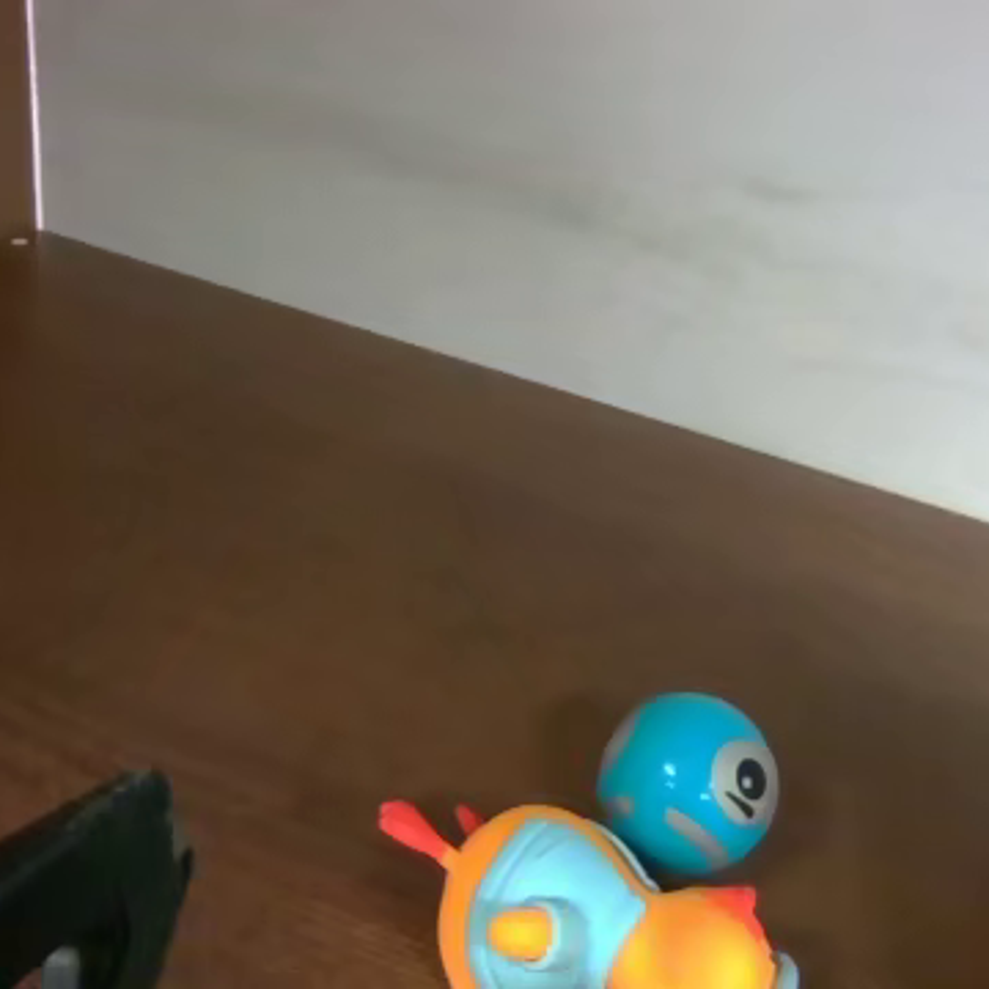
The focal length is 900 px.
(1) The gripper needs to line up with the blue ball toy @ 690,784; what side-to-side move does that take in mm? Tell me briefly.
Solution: 23 mm right.
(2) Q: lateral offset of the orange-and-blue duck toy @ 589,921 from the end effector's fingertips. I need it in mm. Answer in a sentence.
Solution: That's 6 mm left.
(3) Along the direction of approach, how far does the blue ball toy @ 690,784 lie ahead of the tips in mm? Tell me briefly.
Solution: 133 mm more.
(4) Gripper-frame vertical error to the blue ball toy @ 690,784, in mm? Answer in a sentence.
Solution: Move 125 mm down.
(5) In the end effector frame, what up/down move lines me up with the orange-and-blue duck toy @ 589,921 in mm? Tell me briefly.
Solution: 122 mm down in the tool frame.
